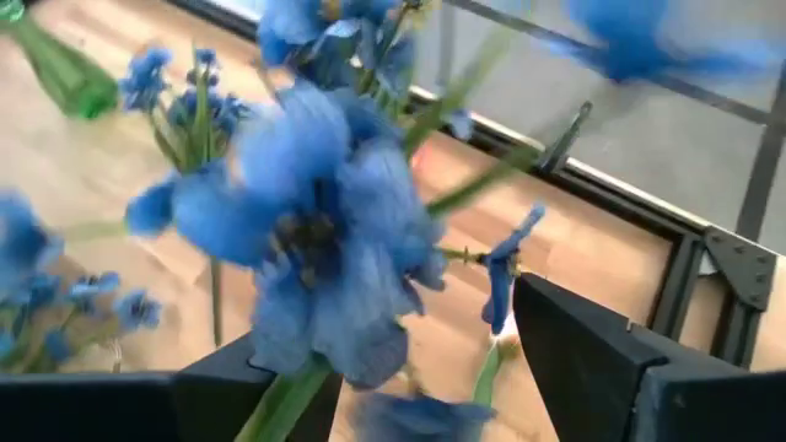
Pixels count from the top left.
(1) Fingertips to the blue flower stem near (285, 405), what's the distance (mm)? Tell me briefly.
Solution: Right now, the blue flower stem near (285, 405) is 57 mm from the gripper tips.
